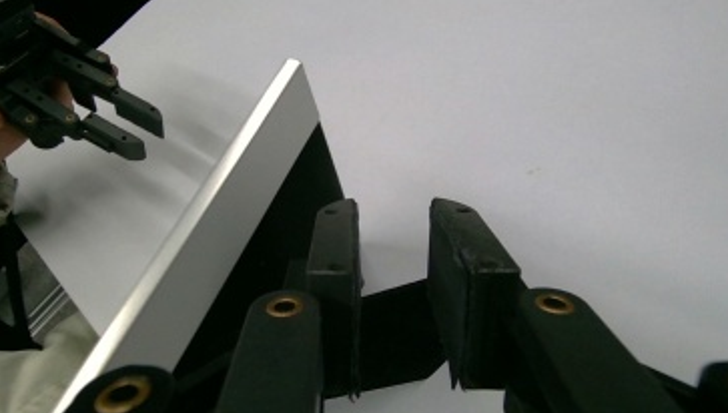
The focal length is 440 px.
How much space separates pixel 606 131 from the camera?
269 millimetres

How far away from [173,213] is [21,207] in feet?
0.716

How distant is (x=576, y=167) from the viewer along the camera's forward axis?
0.263 m

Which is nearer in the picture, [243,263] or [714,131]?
[243,263]

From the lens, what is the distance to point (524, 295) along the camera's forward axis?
71 millimetres

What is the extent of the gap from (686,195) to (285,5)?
416mm

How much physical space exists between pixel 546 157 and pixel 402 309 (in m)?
0.130

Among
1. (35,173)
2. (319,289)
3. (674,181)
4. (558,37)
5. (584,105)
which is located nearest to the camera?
(319,289)

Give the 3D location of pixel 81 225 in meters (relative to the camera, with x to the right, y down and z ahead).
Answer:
(-0.262, 0.018, 0.397)

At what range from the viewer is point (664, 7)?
30.3cm

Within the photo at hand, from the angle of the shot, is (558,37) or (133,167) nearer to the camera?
(558,37)

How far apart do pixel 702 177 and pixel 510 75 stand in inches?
5.39

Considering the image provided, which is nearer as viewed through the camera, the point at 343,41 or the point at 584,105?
the point at 584,105

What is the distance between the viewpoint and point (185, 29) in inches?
20.67

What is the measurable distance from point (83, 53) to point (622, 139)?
375 millimetres

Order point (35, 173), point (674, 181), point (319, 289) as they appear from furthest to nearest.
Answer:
point (35, 173)
point (674, 181)
point (319, 289)

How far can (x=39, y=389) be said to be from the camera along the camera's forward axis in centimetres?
30.8

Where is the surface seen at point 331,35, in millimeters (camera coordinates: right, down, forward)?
(-31, -166, 419)

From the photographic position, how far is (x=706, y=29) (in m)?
0.283

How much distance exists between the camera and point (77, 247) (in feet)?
1.260

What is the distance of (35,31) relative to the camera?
0.999 feet

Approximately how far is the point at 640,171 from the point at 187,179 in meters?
0.338

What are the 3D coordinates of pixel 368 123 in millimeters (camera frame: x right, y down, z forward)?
(3, -65, 339)
